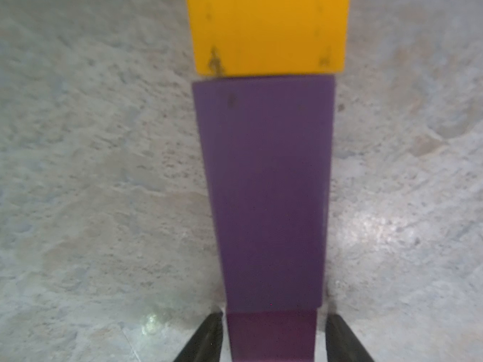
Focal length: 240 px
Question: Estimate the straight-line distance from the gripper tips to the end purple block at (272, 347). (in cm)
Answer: ~1.6 centimetres

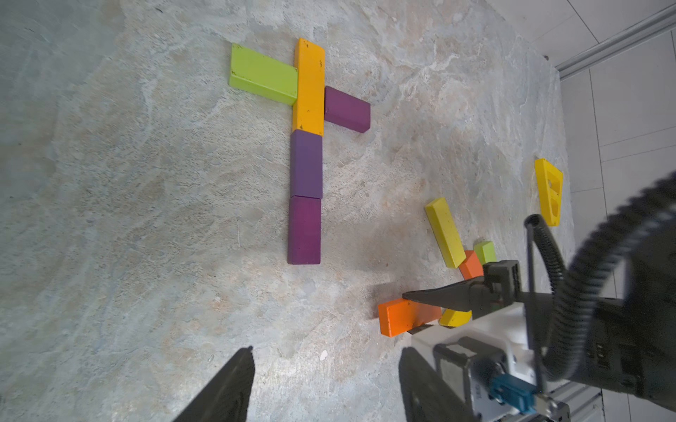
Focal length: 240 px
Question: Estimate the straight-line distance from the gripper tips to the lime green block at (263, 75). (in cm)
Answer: ~21.5 centimetres

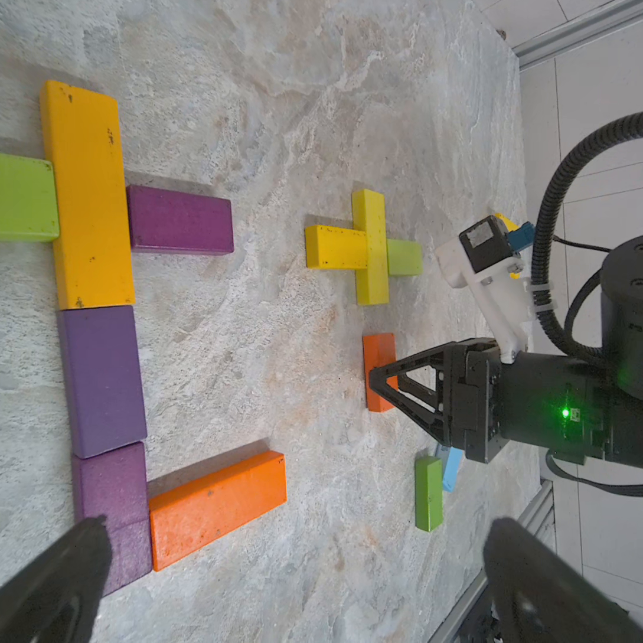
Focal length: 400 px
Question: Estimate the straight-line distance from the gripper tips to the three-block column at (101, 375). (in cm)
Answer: ~11.8 centimetres

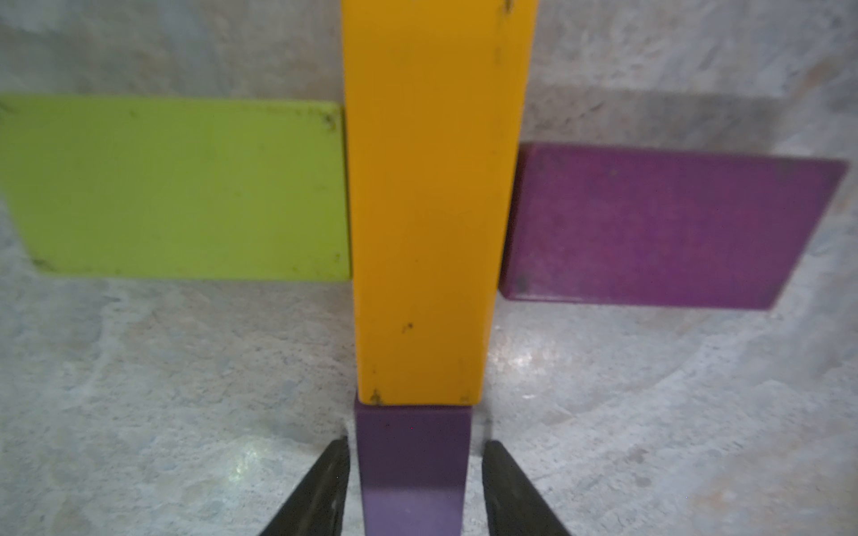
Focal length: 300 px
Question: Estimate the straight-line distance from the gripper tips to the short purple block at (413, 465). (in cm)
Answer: ~2.0 centimetres

